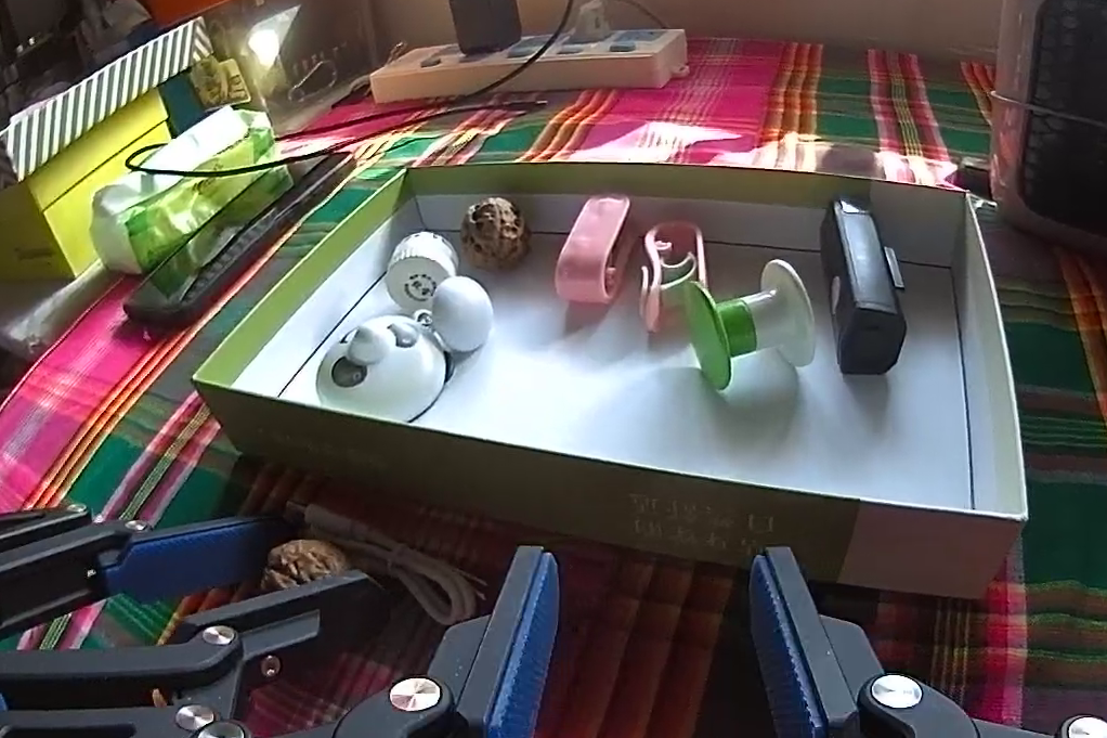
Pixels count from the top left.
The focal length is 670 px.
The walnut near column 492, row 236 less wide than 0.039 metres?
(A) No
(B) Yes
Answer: B
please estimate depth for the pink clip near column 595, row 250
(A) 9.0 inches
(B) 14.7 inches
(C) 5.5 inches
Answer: A
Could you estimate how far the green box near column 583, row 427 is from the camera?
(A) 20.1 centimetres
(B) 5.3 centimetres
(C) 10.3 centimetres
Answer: A
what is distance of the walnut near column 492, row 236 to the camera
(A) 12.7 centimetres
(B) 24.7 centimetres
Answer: B
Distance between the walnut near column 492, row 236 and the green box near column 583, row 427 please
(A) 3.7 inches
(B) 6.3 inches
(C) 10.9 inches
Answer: A
